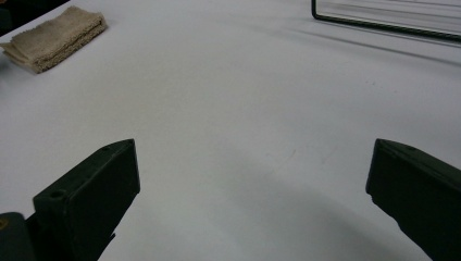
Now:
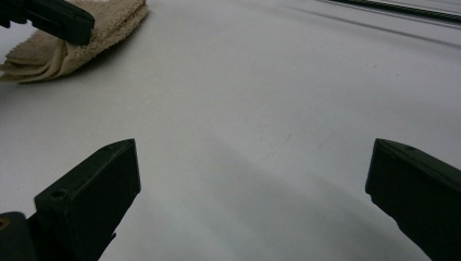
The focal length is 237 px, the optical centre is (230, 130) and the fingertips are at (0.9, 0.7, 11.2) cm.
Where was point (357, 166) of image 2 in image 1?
[358, 179]
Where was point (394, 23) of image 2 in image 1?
[392, 42]
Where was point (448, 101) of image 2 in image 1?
[448, 116]
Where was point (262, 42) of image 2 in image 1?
[267, 63]
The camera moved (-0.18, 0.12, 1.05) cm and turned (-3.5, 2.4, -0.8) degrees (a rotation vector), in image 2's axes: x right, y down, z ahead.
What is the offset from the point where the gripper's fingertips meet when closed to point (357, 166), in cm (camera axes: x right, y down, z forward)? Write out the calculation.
Same point in image 1: (358, 179)
Lens distortion: small
Corrected for the turn = (358, 179) rotated by (3.5, -2.4, 0.8) degrees = (344, 165)
Disparity in x = 344 - 357 = -13 px
Pixels from centre = 344 - 230 = 114 px
Depth = (focal length × move right - pixels from centre × move ahead) / disparity = (237 × (-0.18) - 114 × 1.05) / (-13) = (-42.66 - 119.7) / (-13) = -162.36 / (-13) = 12.5 cm
Right of the camera = (x - centre x) × depth / focal length = (357 - 230) × 12.5 / 237 = 6.7 cm
Down from the camera = (y - centre y) × depth / focal length = (166 - 130) × 12.5 / 237 = 1.9 cm
From the fingertips = (right, down, depth) - fingertips = (6.7, 1.9, 12.5) - (0.9, 0.7, 11.2) = (5.8, 1.2, 1.3) cm
Between the fingers? no
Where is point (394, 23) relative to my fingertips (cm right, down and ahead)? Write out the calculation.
Same point in image 1: (392, 42)
Lens distortion: small
Corrected for the turn = (392, 42) rotated by (3.5, -2.4, 0.8) degrees = (383, 30)
Disparity in x = 383 - 394 = -11 px
Pixels from centre = 383 - 230 = 153 px
Depth = (focal length × move right - pixels from centre × move ahead) / disparity = (237 × (-0.18) - 153 × 1.05) / (-11) = (-42.66 - 160.65) / (-11) = -203.31 / (-11) = 18.5 cm
Right of the camera ≈ 13.0 cm
Down from the camera ≈ -8.4 cm
From the fingertips = (right, down, depth) - fingertips = (13.0, -8.4, 18.5) - (0.9, 0.7, 11.2) = (12.1, -9.1, 7.3) cm
Between the fingers? no
